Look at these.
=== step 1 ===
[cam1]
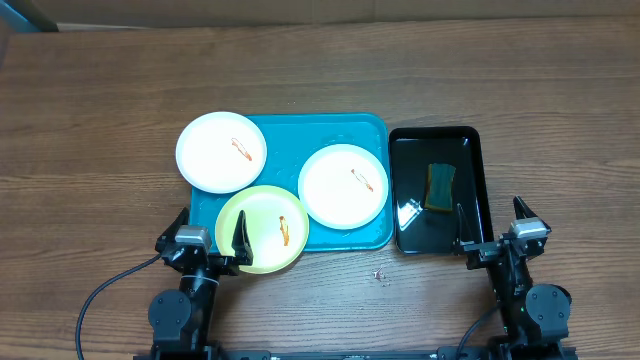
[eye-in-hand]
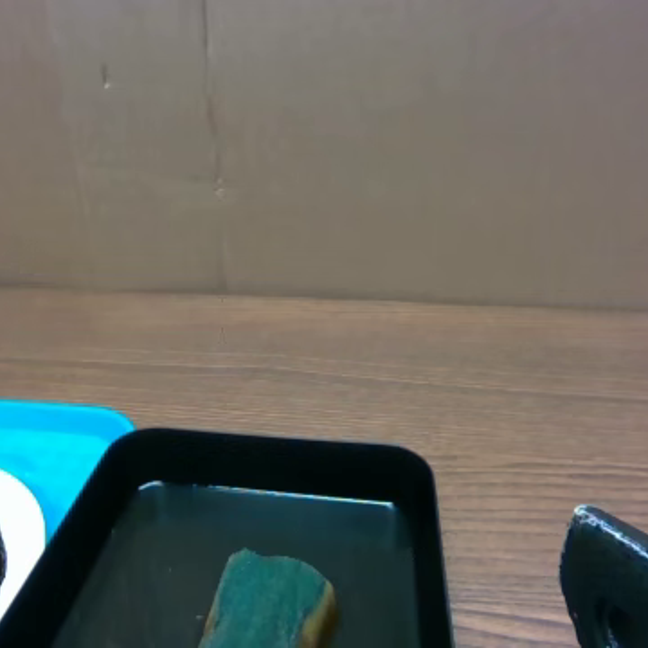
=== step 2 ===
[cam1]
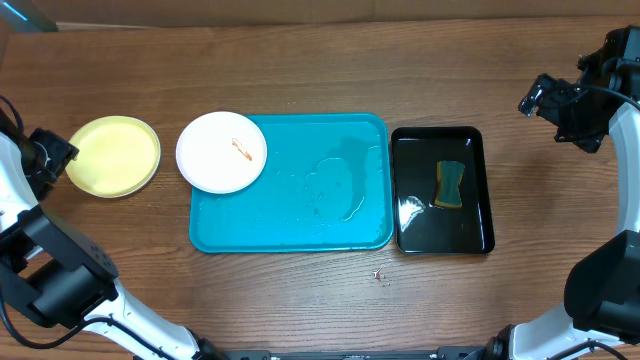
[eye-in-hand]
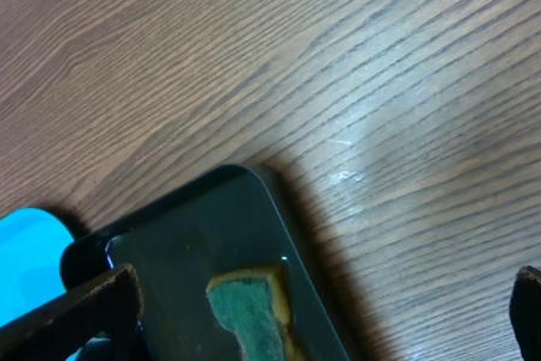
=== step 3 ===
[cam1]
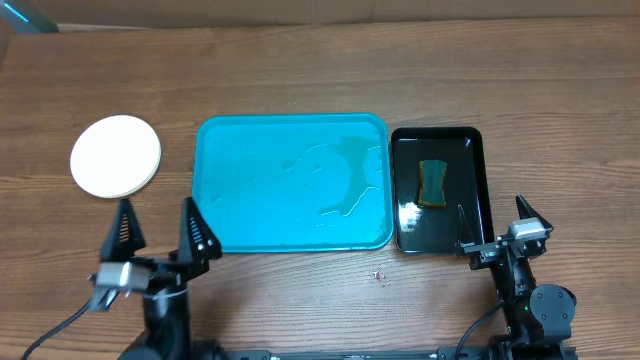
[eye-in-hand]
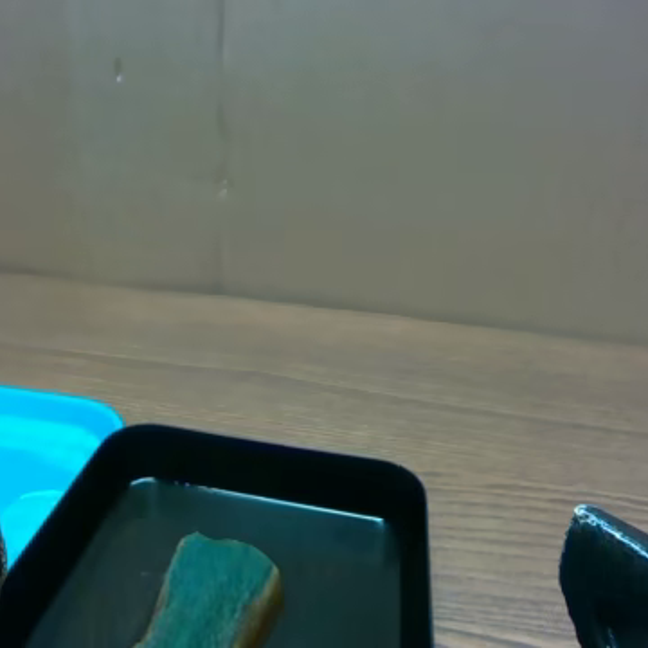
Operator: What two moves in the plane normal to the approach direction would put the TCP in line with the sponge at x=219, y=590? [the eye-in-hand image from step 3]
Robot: left: 28 mm; down: 149 mm
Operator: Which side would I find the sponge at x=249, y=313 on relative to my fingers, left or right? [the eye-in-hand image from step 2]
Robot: left
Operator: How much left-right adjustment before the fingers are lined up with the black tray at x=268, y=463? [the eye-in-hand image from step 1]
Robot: left: 8 mm
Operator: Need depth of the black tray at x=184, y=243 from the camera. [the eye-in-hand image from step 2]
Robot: 300 mm
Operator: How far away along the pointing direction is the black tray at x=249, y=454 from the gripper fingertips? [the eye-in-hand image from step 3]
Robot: 211 mm
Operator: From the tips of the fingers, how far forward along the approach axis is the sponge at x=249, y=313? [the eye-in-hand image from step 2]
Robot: 122 mm
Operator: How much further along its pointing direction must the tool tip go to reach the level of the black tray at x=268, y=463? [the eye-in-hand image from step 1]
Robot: 211 mm
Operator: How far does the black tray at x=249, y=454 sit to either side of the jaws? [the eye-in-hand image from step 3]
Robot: left: 19 mm
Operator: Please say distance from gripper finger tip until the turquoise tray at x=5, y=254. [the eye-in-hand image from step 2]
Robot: 402 mm
